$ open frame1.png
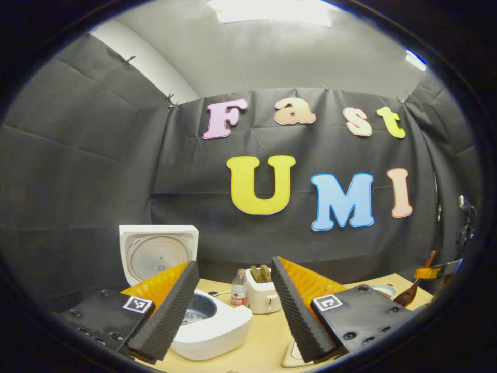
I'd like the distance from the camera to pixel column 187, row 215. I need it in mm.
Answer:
Roughly 875 mm
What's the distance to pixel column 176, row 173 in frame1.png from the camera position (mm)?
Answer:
Roughly 971 mm
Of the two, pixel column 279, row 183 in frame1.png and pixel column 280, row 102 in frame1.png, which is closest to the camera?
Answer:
Pixel column 279, row 183 in frame1.png
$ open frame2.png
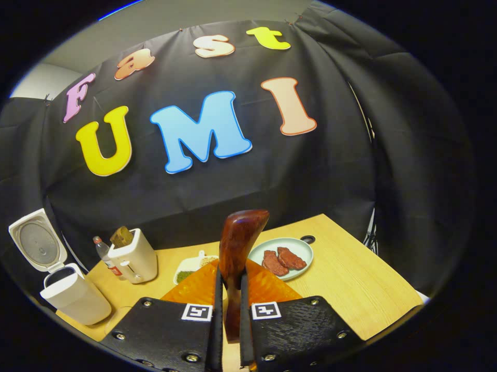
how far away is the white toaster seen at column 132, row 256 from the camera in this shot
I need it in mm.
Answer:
Roughly 390 mm
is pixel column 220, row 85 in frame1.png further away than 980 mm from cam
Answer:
Yes
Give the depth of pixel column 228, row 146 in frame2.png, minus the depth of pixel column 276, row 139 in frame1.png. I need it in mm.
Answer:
-272 mm
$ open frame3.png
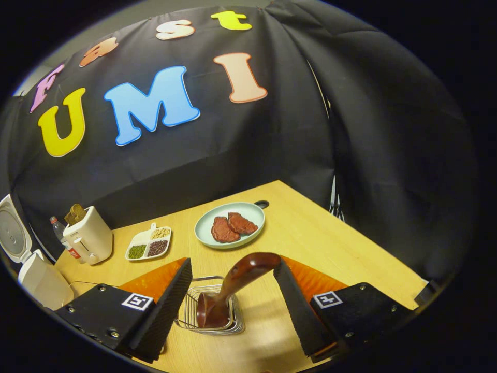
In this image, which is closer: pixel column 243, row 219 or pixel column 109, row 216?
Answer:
Pixel column 243, row 219
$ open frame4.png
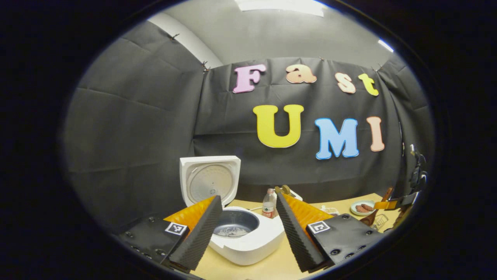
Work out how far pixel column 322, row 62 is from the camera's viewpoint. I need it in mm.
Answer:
Roughly 758 mm
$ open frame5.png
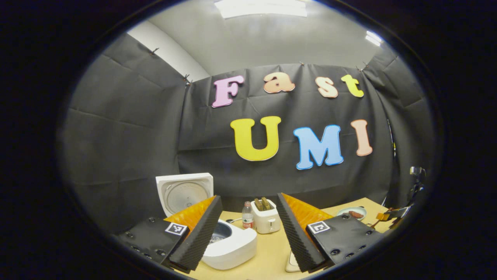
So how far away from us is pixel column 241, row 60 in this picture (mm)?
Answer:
Roughly 2048 mm
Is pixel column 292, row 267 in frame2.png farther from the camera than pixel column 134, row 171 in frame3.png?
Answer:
No
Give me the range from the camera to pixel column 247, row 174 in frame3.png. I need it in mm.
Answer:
Roughly 648 mm
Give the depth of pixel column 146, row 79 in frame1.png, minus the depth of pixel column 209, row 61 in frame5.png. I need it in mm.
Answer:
-1326 mm
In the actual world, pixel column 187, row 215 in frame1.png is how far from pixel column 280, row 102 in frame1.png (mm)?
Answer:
Roughly 967 mm
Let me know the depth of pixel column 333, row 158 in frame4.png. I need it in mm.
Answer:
Roughly 680 mm
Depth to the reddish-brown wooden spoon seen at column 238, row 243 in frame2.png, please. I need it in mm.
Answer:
Roughly 95 mm
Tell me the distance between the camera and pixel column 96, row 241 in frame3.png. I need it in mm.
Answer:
Roughly 334 mm
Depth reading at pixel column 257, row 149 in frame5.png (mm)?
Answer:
Roughly 824 mm
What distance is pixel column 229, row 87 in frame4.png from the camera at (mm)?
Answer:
Roughly 1004 mm
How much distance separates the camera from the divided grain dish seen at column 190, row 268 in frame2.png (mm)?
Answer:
Roughly 474 mm
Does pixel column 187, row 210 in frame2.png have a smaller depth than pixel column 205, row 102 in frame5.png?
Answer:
Yes
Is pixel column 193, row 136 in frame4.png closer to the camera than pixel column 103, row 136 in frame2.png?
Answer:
No
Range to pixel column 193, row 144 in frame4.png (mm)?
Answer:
Roughly 1006 mm
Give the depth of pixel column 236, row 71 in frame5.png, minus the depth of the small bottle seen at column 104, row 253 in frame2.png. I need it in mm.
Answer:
677 mm
